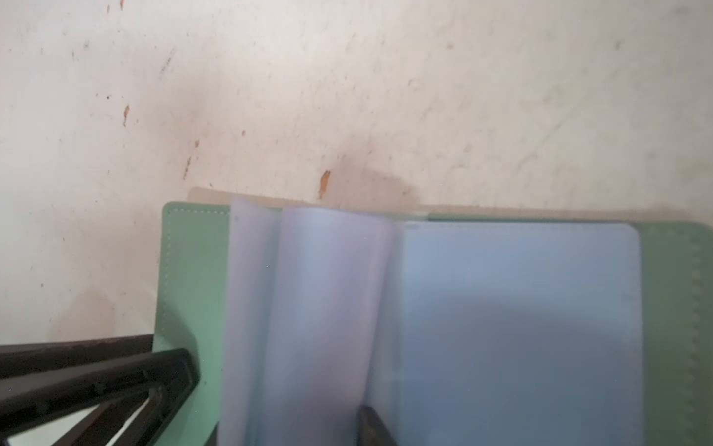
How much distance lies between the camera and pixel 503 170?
104 mm

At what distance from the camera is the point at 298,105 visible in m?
0.126

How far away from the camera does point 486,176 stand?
4.12 inches

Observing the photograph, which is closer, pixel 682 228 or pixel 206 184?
pixel 682 228

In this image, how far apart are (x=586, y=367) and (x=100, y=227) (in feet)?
0.661

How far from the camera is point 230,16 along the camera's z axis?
14.1 centimetres

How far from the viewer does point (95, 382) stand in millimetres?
86

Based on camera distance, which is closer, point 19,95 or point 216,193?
point 216,193

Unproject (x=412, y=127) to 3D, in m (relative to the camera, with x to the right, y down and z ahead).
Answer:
(0.016, -0.028, 0.112)

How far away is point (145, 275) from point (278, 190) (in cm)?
7.9

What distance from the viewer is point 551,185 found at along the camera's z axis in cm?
10.0

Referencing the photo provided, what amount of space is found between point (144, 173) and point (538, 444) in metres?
0.175

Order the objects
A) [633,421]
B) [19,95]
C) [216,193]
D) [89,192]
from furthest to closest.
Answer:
1. [19,95]
2. [89,192]
3. [216,193]
4. [633,421]

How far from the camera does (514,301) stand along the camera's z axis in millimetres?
92

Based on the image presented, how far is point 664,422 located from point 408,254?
0.062 metres

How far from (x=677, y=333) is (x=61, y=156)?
0.267 m

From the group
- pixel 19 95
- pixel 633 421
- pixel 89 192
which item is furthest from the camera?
pixel 19 95

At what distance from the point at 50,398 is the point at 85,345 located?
3.2 cm

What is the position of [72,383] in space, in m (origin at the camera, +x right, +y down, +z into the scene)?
(-0.083, 0.044, 0.081)

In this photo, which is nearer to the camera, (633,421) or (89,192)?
(633,421)

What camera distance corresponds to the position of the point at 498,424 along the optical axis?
3.50 inches

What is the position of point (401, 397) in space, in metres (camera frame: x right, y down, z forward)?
(0.011, 0.045, 0.093)

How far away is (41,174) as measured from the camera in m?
0.176
